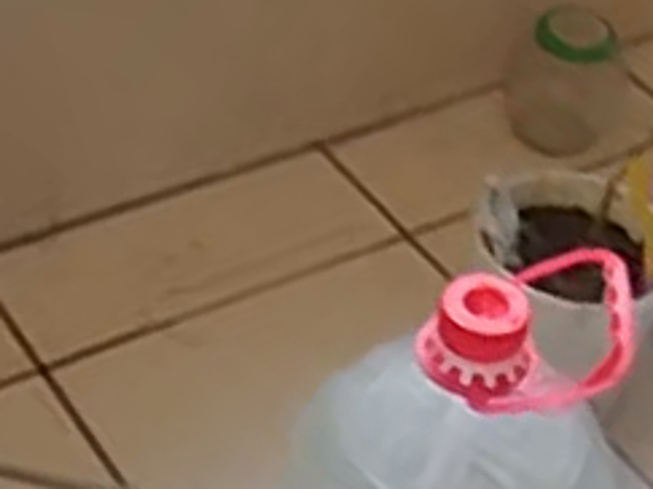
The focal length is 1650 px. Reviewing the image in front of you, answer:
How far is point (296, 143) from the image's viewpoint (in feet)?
4.395

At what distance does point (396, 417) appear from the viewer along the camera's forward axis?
2.537ft

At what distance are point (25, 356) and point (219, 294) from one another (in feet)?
0.488

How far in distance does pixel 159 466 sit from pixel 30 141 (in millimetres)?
327

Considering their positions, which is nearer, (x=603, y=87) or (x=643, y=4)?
(x=603, y=87)

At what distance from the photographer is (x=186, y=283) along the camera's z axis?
118.6cm

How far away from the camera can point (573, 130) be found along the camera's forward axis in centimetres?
136.4

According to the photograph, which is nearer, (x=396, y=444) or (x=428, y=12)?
(x=396, y=444)

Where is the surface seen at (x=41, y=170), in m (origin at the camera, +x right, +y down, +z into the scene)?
(-0.220, -0.057, 1.281)

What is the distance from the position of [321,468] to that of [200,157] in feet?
1.924

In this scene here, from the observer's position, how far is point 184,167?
1.328m

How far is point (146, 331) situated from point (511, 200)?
0.268 metres

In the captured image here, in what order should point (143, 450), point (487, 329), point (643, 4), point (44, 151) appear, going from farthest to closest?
point (643, 4), point (44, 151), point (143, 450), point (487, 329)

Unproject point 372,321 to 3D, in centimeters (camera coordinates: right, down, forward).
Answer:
(3.3, 5.5, 119.0)

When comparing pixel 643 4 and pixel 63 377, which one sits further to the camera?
pixel 643 4

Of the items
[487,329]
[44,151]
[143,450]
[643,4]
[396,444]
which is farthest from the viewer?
[643,4]

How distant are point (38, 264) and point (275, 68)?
259 millimetres

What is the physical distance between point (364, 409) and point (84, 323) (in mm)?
413

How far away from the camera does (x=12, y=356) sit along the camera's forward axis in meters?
1.111

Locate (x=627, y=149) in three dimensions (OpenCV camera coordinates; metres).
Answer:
(0.250, -0.079, 1.365)

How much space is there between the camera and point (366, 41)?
1.322 meters

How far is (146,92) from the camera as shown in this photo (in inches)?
50.76

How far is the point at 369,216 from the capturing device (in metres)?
1.260
